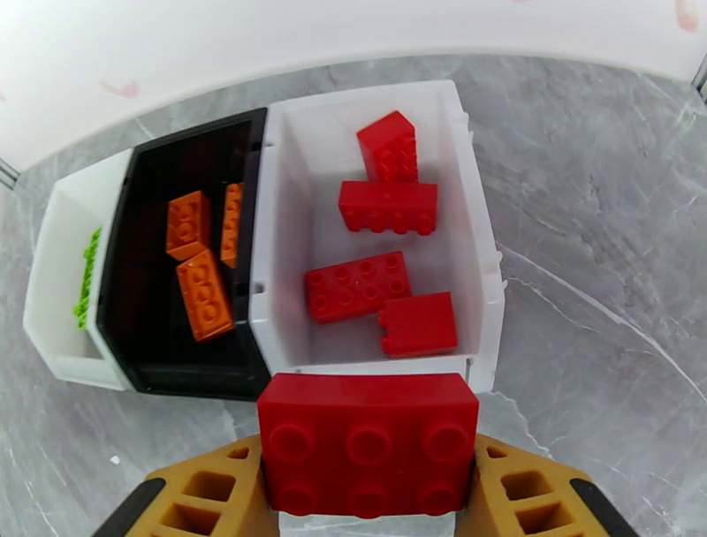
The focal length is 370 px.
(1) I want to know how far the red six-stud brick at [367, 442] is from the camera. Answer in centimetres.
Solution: The red six-stud brick at [367, 442] sits about 7.0 centimetres away.
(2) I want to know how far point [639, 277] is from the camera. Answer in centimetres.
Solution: Point [639, 277] sits about 22.0 centimetres away.
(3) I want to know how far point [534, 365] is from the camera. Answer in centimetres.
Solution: Point [534, 365] sits about 21.7 centimetres away.
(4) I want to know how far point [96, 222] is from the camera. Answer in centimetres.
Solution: Point [96, 222] sits about 30.4 centimetres away.
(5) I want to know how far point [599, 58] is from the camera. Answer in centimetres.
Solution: Point [599, 58] sits about 29.6 centimetres away.
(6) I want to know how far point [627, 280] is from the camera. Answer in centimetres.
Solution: Point [627, 280] sits about 22.2 centimetres away.
